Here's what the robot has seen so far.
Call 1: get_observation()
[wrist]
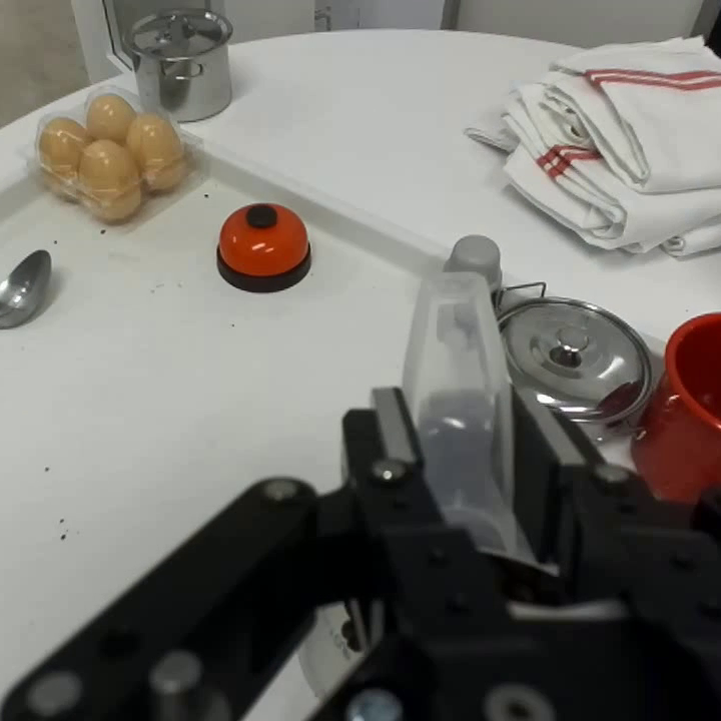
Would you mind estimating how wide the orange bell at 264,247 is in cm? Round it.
7 cm
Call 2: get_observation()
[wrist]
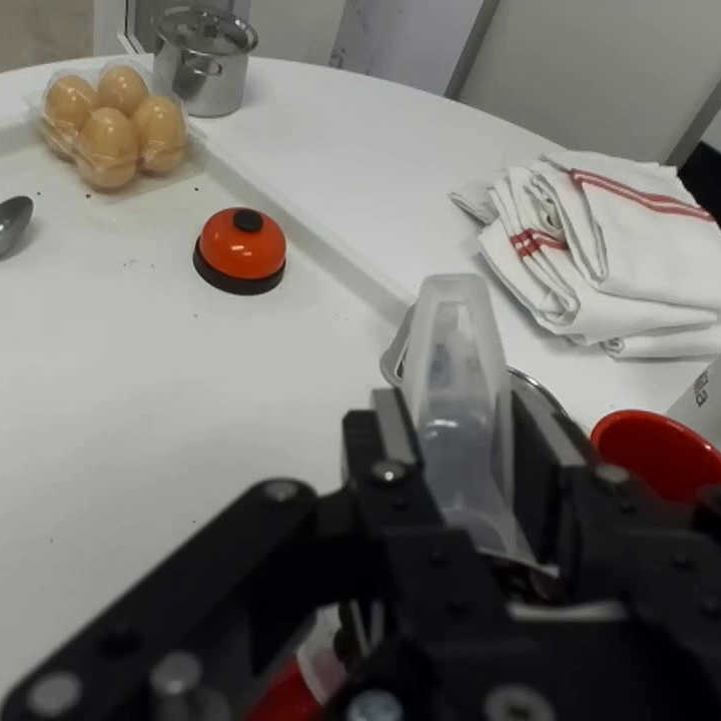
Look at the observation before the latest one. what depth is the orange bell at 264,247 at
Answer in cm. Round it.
51 cm
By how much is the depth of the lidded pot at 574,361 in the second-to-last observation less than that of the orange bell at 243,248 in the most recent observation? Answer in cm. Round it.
9 cm
